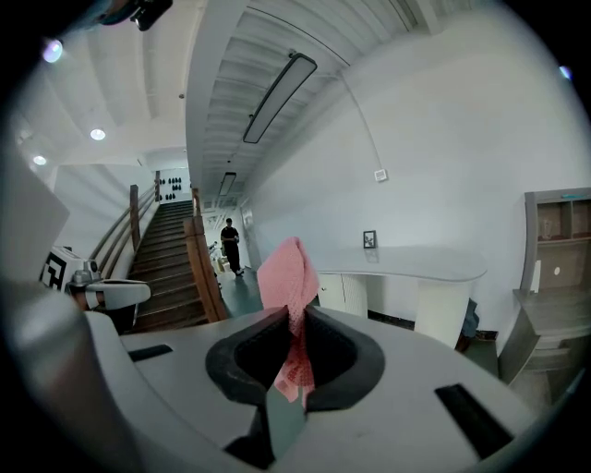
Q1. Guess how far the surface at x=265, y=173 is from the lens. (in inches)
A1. The camera sees the surface at x=265, y=173 at a depth of 99.0 in.

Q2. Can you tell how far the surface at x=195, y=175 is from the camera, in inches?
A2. In this image, the depth of the surface at x=195, y=175 is roughly 84.3 in.

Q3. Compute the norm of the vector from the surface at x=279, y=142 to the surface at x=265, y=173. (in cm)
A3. Going straight from the surface at x=279, y=142 to the surface at x=265, y=173 covers 67.9 cm.

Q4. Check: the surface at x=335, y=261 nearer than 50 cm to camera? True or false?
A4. False

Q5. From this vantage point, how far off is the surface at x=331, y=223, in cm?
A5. Relative to the camera, the surface at x=331, y=223 sits at a depth of 147.9 cm.

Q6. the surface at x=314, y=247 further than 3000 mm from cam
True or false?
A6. False

